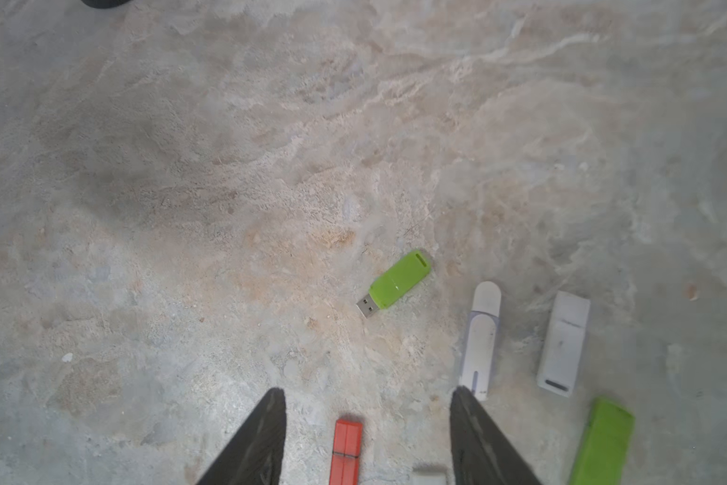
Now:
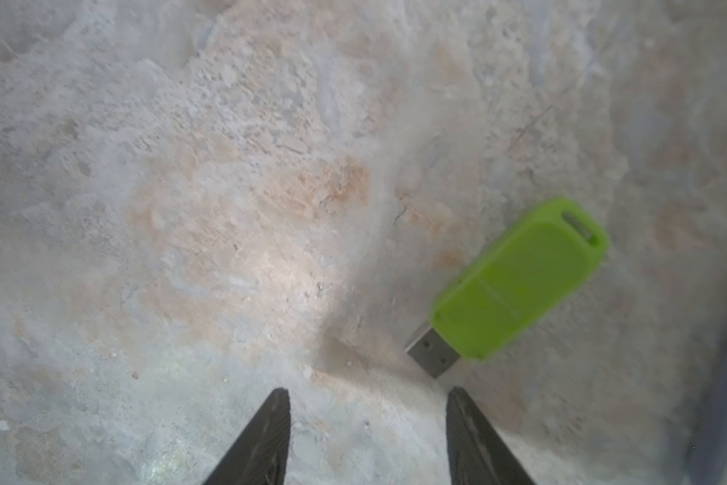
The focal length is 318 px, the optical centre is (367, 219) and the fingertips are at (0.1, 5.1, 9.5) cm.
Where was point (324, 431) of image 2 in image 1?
[305, 357]
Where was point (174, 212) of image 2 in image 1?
[267, 236]
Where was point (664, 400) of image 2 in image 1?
[452, 339]
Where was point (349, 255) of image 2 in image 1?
[341, 265]
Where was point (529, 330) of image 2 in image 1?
[405, 304]
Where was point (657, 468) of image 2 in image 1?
[451, 374]
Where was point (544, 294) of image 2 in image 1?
[409, 281]
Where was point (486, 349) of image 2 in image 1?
[388, 304]
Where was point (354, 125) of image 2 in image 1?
[353, 217]
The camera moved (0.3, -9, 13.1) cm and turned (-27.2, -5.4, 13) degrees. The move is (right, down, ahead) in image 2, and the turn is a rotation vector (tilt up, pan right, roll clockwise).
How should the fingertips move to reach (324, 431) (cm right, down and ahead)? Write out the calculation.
Same point in image 1: (305, 357)
Lens distortion: small
With the camera's turn undone = (305, 357) rotated by (27.2, 5.4, -13) degrees = (353, 205)
Disparity in y = 205 − 431 = -226 px
Pixels from centre = 205 − 219 = -14 px
Depth = (focal length × move down − pixels from centre × move ahead) ÷ disparity = (318 × (-9) − (-14) × 13.1) ÷ (-226) = (-2862 − (-183.4)) ÷ (-226) = -2678.6 ÷ (-226) = 11.9 cm
Right of the camera ≈ -1.6 cm
Down from the camera ≈ 7.4 cm
From the fingertips = (right, down, depth) − fingertips = (-1.6, 7.4, 11.9) − (0.1, 5.1, 9.5) = (-1.7, 2.3, 2.4) cm
Between the fingers? no
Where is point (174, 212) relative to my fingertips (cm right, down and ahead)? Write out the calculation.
Same point in image 1: (267, 236)
Lens distortion: small
With the camera's turn undone = (267, 236) rotated by (27.2, 5.4, -13) degrees = (282, 101)
Disparity in y = 101 − 212 = -111 px
Pixels from centre = 101 − 219 = -118 px
Depth = (focal length × move down − pixels from centre × move ahead) ÷ disparity = (318 × (-9) − (-118) × 13.1) ÷ (-111) = (-2862 − (-1545.8)) ÷ (-111) = -1316.2 ÷ (-111) = 11.9 cm
Right of the camera = (x − centre x) × depth ÷ focal length = (174 − 367) × 11.9 ÷ 318 = -7.2 cm
Down from the camera = (y − centre y) × depth ÷ focal length = (212 − 219) × 11.9 ÷ 318 = -0.3 cm
From the fingertips = (right, down, depth) − fingertips = (-7.2, -0.3, 11.9) − (0.1, 5.1, 9.5) = (-7.3, -5.4, 2.4) cm
Between the fingers? no
